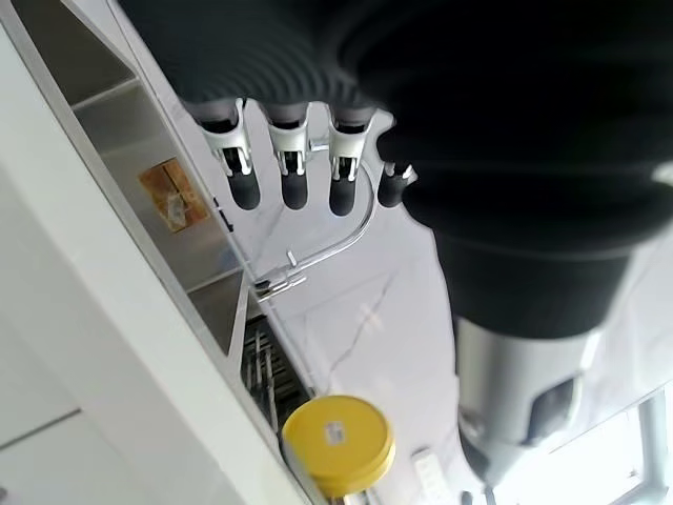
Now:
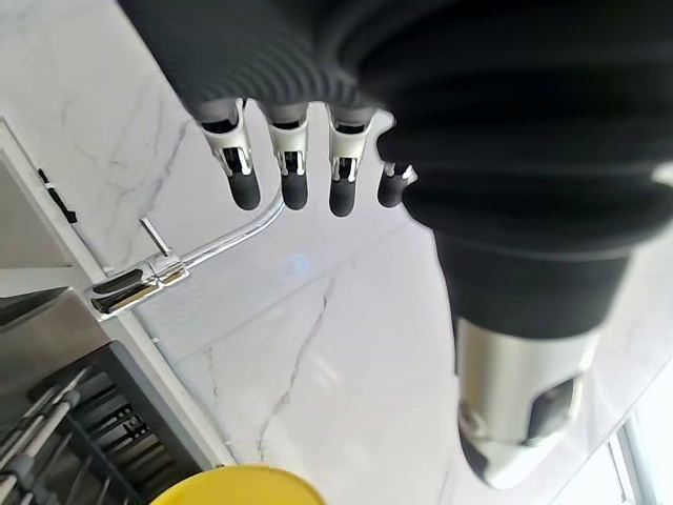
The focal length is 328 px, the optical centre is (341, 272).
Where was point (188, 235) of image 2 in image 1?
[297, 240]
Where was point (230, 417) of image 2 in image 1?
[313, 359]
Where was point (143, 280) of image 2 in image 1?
[281, 282]
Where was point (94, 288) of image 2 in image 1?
[257, 287]
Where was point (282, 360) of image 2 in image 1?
[349, 327]
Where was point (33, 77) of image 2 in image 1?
hidden
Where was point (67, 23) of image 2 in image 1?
hidden
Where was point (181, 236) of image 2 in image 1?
[293, 241]
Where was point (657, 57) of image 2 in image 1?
on the gripper
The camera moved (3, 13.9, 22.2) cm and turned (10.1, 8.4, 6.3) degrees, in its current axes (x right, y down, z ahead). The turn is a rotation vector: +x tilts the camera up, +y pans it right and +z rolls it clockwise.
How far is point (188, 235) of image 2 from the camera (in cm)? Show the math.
In image 1: (297, 240)
Lens distortion: small
Without the rotation = (297, 240) rotated by (-10.1, -8.4, -6.3) degrees = (247, 306)
Shift in y = 306 − 235 = 71 px
Pixels from centre = 306 − 272 = 34 px
Depth = (focal length × move down − pixels from centre × move ahead) / shift = (328 × 13.9 − 34 × 22.2) / 71 = (4559.2 − 754.8) / 71 = 3804.4 / 71 = 53.6 cm
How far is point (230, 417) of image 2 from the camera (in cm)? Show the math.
In image 1: (313, 359)
Lens distortion: small
Without the rotation = (313, 359) rotated by (-10.1, -8.4, -6.3) degrees = (274, 433)
Shift in x = 274 − 230 = 44 px
Pixels from centre = 274 − 341 = -67 px
Depth = (focal length × move right − pixels from centre × move ahead) / shift = (328 × 3 − (-67) × 22.2) / 44 = (984 − (-1487.4)) / 44 = 2471.4 / 44 = 56.2 cm
